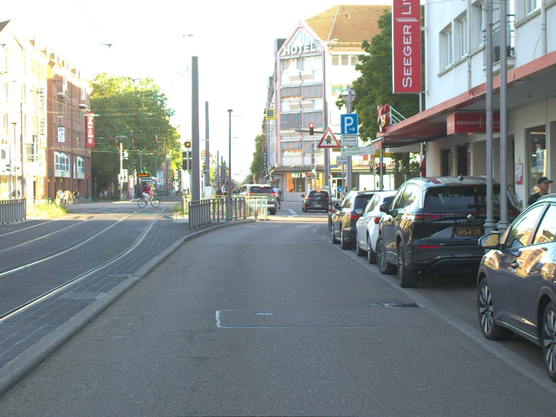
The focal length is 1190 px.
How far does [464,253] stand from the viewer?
16.9 meters

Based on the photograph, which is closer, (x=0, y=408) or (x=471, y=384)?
(x=0, y=408)

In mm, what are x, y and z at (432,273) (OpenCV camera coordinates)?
(2303, 964, 17757)

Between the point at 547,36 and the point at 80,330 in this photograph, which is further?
the point at 547,36

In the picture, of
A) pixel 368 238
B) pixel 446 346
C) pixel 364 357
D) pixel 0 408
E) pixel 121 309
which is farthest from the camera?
pixel 368 238

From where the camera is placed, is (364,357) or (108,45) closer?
(364,357)

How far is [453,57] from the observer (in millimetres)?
40856

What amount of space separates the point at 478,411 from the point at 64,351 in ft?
13.7

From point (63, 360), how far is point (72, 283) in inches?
312

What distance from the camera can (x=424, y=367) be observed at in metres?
10.3

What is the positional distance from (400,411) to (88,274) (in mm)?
12409

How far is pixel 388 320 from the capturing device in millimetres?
13831

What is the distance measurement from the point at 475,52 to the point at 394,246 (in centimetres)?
1795

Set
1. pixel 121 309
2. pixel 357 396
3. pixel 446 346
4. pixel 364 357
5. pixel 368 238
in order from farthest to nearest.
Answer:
pixel 368 238 > pixel 121 309 > pixel 446 346 > pixel 364 357 > pixel 357 396

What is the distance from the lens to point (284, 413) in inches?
321

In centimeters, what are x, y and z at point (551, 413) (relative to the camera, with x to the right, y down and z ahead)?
(192, 143, 839)

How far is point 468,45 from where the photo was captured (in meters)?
37.9

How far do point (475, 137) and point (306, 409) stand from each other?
93.4 feet

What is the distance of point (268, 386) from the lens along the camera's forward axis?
30.4 ft

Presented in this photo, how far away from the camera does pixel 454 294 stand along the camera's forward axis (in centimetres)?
1706

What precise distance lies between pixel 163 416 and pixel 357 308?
300 inches

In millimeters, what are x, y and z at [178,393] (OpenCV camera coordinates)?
(-742, 1379, 8908)

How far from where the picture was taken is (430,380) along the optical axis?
9627 mm
